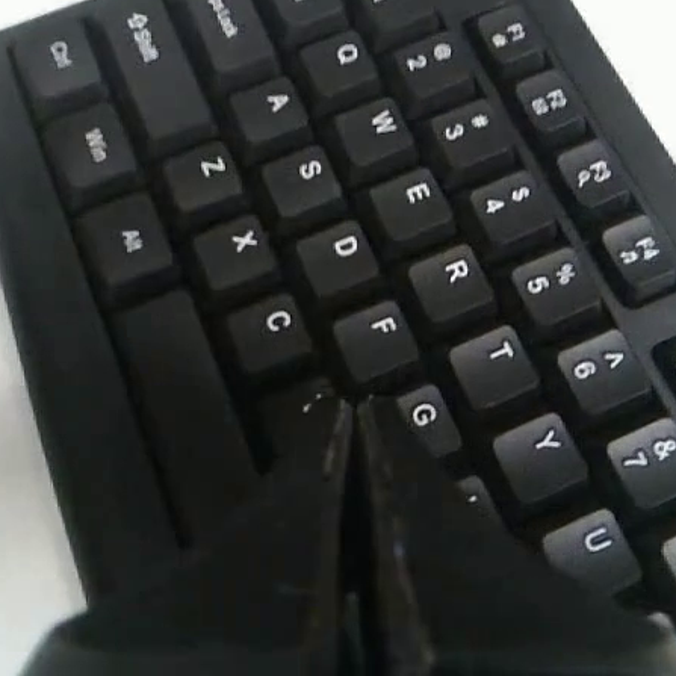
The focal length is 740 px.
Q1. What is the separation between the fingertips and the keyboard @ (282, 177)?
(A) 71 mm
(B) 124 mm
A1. A

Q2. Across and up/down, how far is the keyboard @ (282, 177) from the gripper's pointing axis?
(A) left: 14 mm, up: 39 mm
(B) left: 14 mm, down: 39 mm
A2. A

